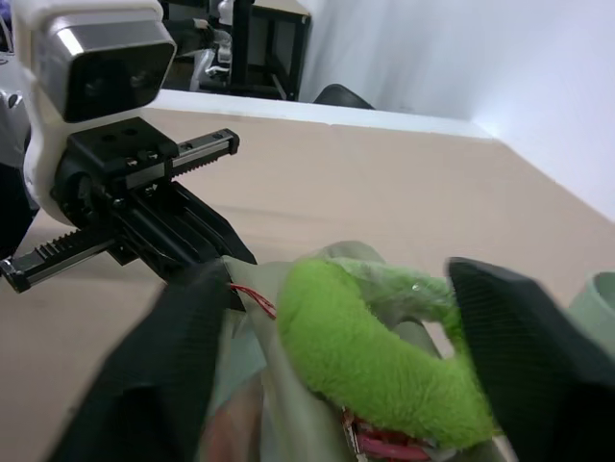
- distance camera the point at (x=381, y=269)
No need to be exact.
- Approximately 0.11 metres.
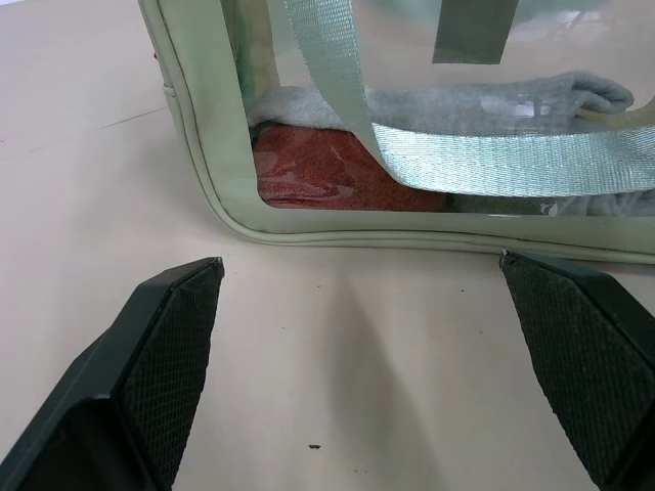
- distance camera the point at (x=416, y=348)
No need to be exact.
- Approximately 0.14 metres.
